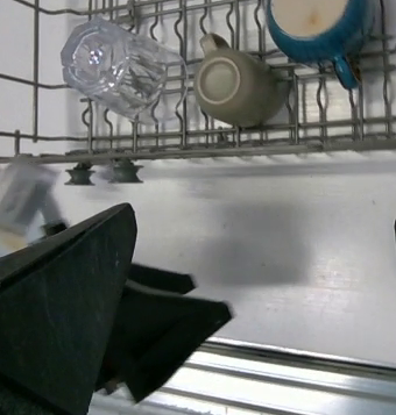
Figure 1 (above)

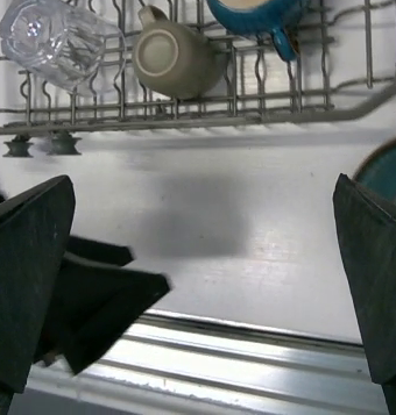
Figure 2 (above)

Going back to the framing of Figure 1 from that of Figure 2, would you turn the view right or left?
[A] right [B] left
[B]
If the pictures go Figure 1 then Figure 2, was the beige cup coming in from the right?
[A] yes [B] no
[A]
